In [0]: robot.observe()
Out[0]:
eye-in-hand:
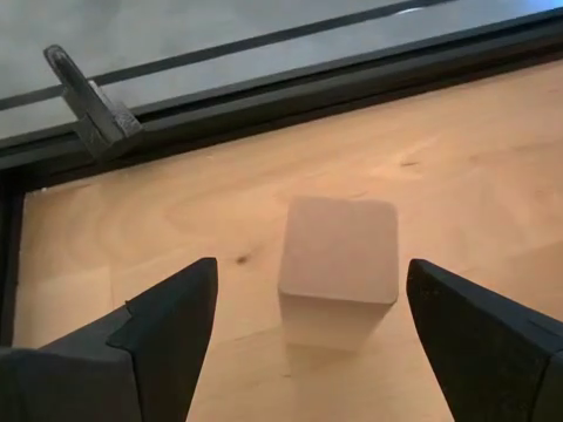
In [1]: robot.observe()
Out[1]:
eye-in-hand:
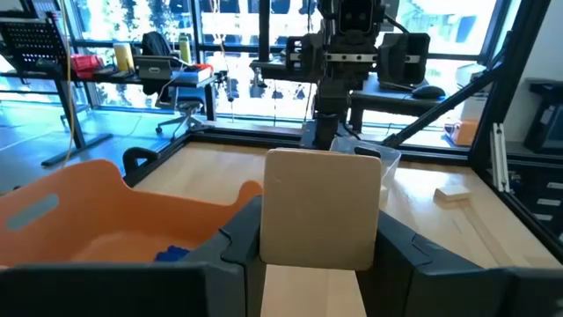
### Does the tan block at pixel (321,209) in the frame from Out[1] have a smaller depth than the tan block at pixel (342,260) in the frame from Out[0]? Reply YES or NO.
YES

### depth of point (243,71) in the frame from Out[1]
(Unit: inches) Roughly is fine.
128 inches

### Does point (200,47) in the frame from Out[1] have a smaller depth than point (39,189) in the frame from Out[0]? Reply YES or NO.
NO

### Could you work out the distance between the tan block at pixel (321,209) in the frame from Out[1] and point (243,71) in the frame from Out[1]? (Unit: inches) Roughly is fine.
133 inches

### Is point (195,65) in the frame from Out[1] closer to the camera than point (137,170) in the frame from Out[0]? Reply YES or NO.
NO

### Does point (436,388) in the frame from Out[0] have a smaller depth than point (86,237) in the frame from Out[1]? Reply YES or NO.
YES

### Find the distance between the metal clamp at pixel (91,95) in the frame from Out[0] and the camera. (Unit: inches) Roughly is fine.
7 inches

